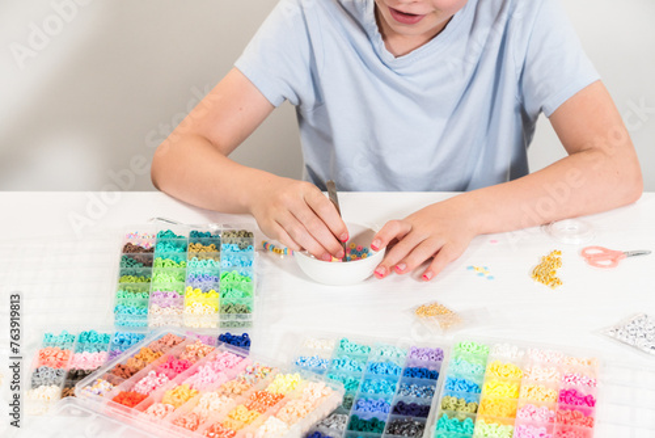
From the viewpoint of this photo, the pink-handled scissors at (608, 256) is 118 cm away.
The span of the white ceramic bowl at (343, 268) from edge to edge is 8 cm.
The estimated width of the plastic bead organizer box at (186, 278) is 14 cm.
